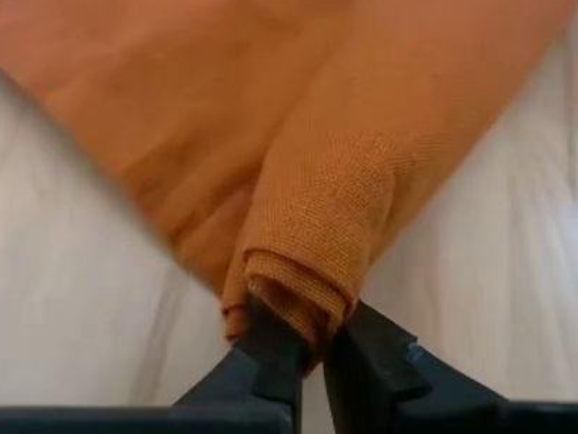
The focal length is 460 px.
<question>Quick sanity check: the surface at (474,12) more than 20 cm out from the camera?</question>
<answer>No.</answer>
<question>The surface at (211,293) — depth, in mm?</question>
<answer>108 mm.</answer>
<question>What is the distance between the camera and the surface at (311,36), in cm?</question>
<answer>14.5 cm.</answer>
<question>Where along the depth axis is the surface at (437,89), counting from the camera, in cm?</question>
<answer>12.2 cm.</answer>
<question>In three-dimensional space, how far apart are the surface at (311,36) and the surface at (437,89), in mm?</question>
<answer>45 mm.</answer>
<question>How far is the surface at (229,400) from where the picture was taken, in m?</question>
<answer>0.056 m.</answer>
